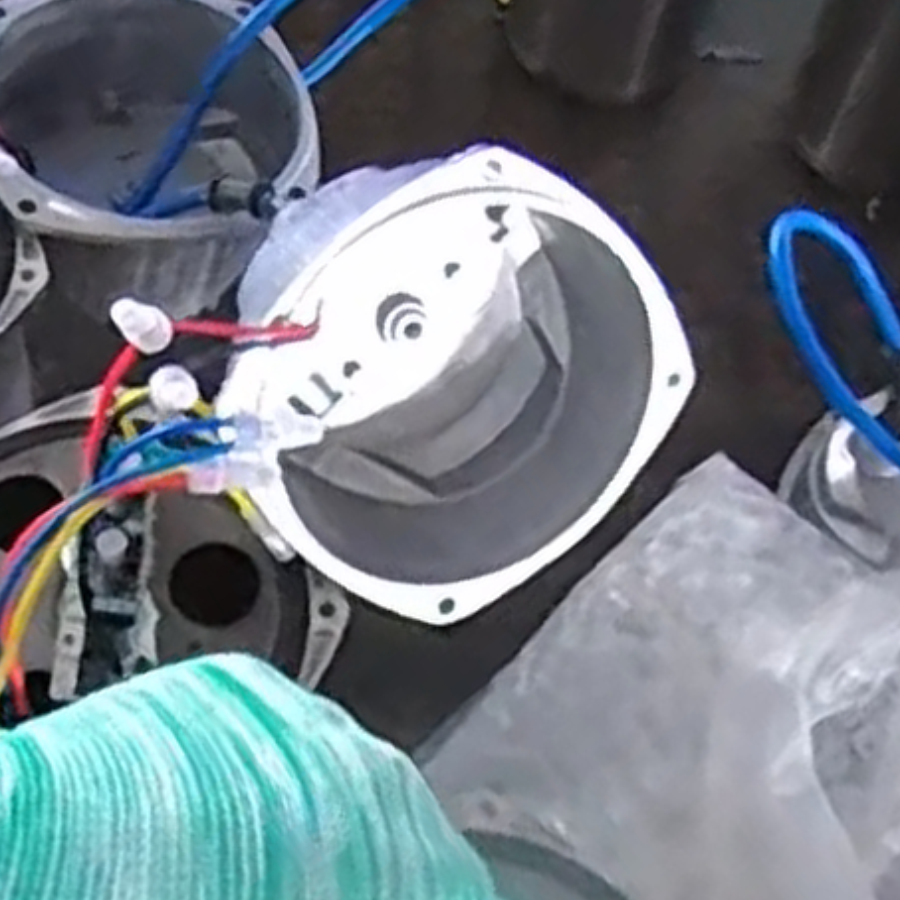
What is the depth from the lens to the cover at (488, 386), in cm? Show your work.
Edges: (273, 534), (602, 209)
True span across the line of sight: about 14.9 cm
Span in pixels = sqrt((602 - 273)^2 + (534 - 209)^2) = 462 px
Focal length: about 1410 px
Depth = focal length * true span / span in pixels = 1410 * 14.9 / 462 = 45.5 cm
